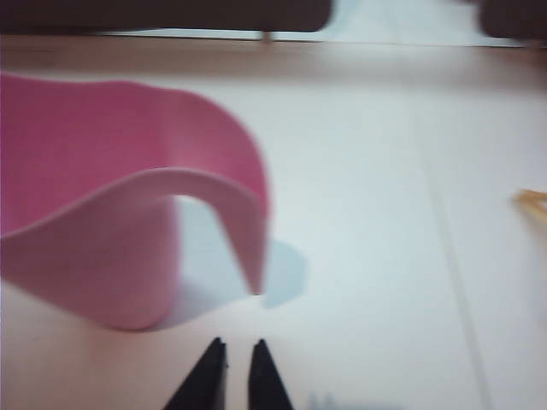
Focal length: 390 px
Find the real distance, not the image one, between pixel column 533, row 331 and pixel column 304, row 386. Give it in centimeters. 19.9 cm.
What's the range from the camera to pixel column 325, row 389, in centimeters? 30.4 cm.
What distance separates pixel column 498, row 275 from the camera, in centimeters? 36.1 cm.
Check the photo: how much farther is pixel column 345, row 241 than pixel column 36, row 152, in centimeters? 14.0 cm.
